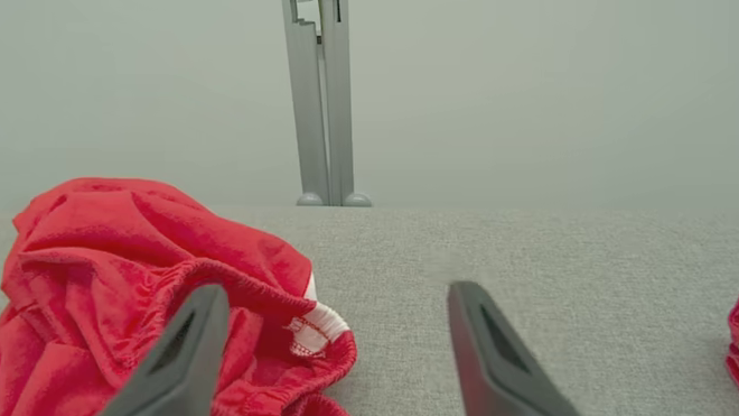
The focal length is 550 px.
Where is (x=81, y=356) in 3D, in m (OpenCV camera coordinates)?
(-0.107, 0.055, 0.192)

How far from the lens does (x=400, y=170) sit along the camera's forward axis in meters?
0.76

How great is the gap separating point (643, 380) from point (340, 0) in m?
0.54

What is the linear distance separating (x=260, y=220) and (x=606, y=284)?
25.7 cm

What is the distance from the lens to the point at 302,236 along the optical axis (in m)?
0.42

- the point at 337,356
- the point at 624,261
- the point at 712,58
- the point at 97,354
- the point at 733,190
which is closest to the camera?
the point at 97,354

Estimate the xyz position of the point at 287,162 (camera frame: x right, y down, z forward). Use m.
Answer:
(-0.116, -0.063, 0.772)

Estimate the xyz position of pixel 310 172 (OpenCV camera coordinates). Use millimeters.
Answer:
(-83, -49, 779)

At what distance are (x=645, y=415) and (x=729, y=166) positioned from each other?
22.50 inches

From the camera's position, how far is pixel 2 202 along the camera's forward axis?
33.21 inches

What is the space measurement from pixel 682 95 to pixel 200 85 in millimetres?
590

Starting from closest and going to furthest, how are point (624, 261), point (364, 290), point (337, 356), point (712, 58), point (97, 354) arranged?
point (97, 354)
point (337, 356)
point (364, 290)
point (624, 261)
point (712, 58)

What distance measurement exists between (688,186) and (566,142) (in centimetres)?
16.5

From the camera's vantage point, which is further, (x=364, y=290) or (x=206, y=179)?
(x=206, y=179)

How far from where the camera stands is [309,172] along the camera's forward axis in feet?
2.56

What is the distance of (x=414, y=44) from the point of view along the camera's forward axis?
68.9 centimetres

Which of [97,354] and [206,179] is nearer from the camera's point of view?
[97,354]

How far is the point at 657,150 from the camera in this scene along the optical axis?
0.72m

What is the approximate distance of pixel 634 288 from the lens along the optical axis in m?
0.35

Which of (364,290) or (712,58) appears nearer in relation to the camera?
(364,290)

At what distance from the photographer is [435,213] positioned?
17.97 inches

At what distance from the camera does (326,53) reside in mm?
704

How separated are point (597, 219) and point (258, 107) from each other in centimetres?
46.3
